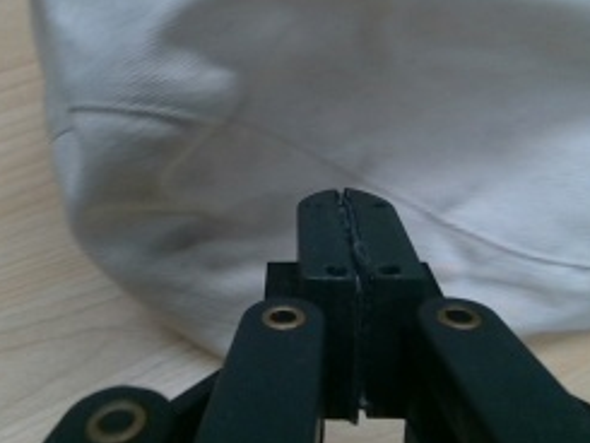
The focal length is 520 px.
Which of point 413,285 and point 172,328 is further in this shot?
point 172,328

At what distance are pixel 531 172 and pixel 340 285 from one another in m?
0.140

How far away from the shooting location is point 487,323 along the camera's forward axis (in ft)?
0.235

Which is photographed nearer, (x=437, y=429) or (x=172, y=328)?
(x=437, y=429)

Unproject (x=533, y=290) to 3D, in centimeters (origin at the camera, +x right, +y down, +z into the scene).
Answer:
(8.1, 2.3, 18.0)

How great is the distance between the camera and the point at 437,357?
66 millimetres

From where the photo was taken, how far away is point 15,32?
23.1 centimetres

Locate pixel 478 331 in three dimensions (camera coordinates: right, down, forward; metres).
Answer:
(0.024, 0.015, 0.070)

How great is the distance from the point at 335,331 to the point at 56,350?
4.74 inches

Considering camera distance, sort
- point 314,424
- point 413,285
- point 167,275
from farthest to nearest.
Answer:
point 167,275, point 413,285, point 314,424

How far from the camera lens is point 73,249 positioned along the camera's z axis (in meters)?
0.183

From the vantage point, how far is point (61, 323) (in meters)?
0.170

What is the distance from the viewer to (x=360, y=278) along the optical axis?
3.38 inches

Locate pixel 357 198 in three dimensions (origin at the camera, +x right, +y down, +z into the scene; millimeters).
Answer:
(14, -5, 114)

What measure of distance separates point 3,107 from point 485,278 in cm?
19.9

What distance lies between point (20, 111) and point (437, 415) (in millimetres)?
204

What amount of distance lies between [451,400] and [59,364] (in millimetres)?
140

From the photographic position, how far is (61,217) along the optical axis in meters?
0.188

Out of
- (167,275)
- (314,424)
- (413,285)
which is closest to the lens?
(314,424)

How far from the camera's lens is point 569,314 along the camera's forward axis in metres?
0.179

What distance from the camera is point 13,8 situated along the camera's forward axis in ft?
0.781

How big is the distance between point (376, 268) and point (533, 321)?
4.69 inches

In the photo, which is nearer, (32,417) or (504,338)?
(504,338)
